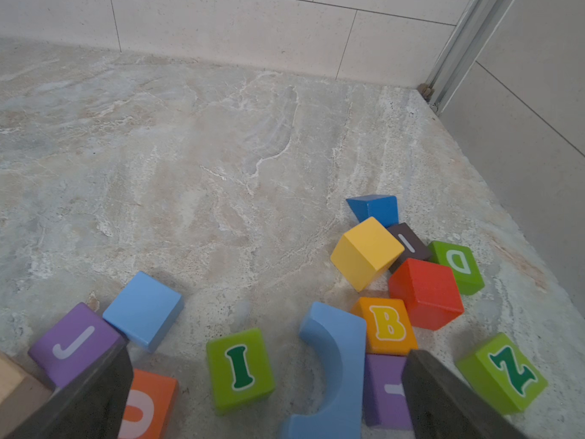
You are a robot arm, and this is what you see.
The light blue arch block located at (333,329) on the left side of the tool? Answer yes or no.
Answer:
no
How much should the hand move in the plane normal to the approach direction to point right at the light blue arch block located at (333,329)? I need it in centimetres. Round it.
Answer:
It's 3 cm to the right and 3 cm down.
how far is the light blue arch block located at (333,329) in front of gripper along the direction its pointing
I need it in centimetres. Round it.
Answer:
Close to 4 cm.
